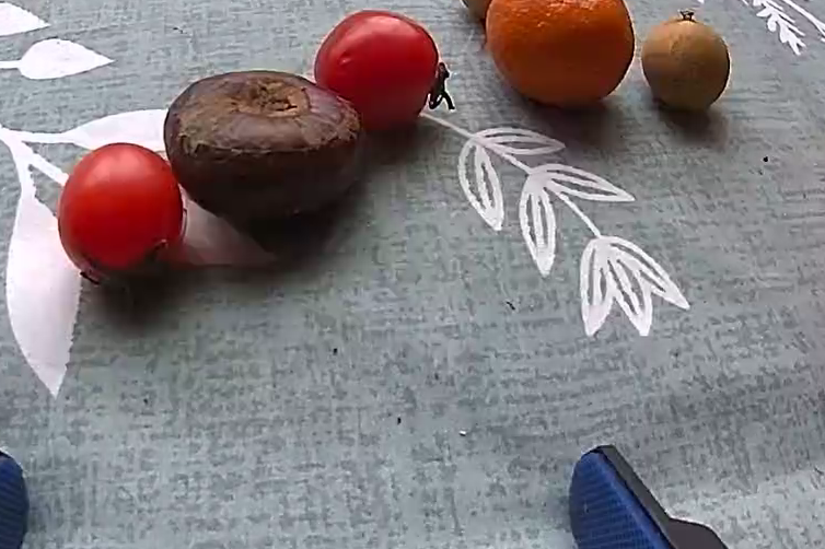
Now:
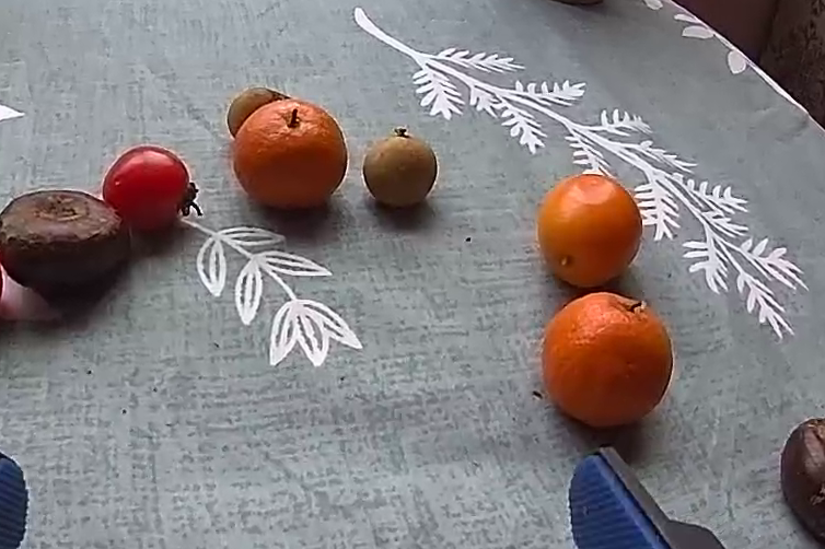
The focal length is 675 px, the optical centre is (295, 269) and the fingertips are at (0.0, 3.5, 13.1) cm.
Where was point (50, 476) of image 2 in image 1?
[300, 531]
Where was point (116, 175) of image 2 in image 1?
[339, 50]
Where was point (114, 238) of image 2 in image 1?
[354, 144]
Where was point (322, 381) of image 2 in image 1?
[653, 358]
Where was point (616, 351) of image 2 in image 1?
out of view
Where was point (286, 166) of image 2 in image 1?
[574, 48]
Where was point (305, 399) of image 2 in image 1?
[637, 386]
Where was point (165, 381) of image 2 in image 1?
[450, 362]
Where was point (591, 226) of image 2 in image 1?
out of view
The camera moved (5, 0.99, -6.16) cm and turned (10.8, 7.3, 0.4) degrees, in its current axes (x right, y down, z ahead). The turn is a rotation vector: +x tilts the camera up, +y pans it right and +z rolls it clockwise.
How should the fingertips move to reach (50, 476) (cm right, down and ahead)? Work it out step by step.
Match in image 1: (300, 531)
Lens distortion: large, but it mostly cancels out here
Corrected for the turn = (300, 531) rotated by (-10.8, -7.3, -0.4) degrees = (212, 694)
Parallax in y = 694 - 476 = 218 px
Pixels from centre = 694 - 269 = 425 px
Depth = (focal length × move down - pixels from centre × move ahead) / parallax = (675 × 0.99 - 425 × (-6.16)) / 218 = (668.25 - (-2618)) / 218 = 3286.25 / 218 = 15.1 cm
Right of the camera ≈ -5.9 cm
Down from the camera ≈ 5.0 cm
From the fingertips = (right, down, depth) - fingertips = (-5.9, 5.0, 15.1) - (0.0, 3.5, 13.1) = (-5.9, 1.5, 2.0) cm
Between the fingers? no
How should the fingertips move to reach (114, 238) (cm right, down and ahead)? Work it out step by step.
Match in image 1: (354, 144)
Lens distortion: small
Corrected for the turn = (354, 144) rotated by (-10.8, -7.3, -0.4) degrees = (267, 273)
Parallax in x = 267 - 114 = 153 px
Pixels from centre = 267 - 295 = -28 px
Depth = (focal length × move right - pixels from centre × move ahead) / parallax = (675 × 5 - (-28) × (-6.16)) / 153 = (3375 - 172.48) / 153 = 3202.52 / 153 = 20.9 cm
Right of the camera ≈ -5.8 cm
Down from the camera ≈ -1.0 cm
From the fingertips = (right, down, depth) - fingertips = (-5.8, -1.0, 20.9) - (0.0, 3.5, 13.1) = (-5.8, -4.5, 7.8) cm
Between the fingers? no
